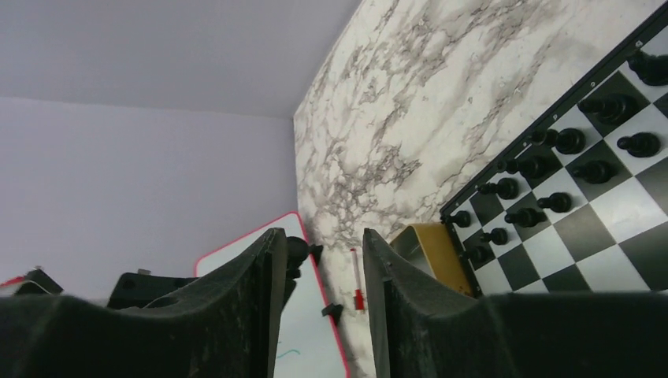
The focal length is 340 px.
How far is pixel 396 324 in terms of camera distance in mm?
67

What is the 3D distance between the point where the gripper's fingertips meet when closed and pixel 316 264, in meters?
0.643

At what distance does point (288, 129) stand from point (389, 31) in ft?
1.916

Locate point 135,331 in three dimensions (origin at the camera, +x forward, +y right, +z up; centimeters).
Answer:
(4.4, -2.6, -1.8)

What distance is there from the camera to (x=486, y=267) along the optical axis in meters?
0.319

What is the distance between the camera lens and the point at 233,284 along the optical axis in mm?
84

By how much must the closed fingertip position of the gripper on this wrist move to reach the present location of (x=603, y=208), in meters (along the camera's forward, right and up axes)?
(0.079, 0.186, 0.007)

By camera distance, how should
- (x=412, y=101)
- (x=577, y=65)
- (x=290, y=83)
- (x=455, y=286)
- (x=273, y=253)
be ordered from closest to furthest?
1. (x=273, y=253)
2. (x=577, y=65)
3. (x=455, y=286)
4. (x=412, y=101)
5. (x=290, y=83)

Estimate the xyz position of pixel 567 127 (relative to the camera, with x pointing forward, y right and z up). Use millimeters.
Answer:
(250, 171, 47)

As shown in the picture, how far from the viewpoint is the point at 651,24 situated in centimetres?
20.7

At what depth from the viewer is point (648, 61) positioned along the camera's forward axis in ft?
0.656

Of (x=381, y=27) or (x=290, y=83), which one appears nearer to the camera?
(x=381, y=27)

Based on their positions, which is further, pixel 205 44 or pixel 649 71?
pixel 205 44

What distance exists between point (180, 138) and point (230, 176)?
167 millimetres

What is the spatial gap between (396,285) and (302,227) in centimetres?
73.8

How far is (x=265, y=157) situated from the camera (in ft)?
3.285

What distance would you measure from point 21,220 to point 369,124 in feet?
2.611

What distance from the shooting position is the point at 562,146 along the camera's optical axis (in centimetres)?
24.6

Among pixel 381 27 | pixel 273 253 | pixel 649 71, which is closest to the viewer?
pixel 273 253

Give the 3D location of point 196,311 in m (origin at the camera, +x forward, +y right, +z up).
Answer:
(0.060, -0.025, -0.021)

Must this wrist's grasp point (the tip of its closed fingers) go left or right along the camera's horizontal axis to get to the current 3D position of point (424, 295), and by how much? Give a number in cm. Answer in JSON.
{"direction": "right", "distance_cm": 2.4}

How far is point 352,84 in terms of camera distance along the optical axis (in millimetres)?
636

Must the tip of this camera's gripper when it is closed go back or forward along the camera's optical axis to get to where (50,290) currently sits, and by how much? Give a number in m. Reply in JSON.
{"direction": "forward", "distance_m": 0.058}

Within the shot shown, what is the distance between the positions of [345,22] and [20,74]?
28.03 inches

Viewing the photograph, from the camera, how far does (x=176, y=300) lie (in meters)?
0.073

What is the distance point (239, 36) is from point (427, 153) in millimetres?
482
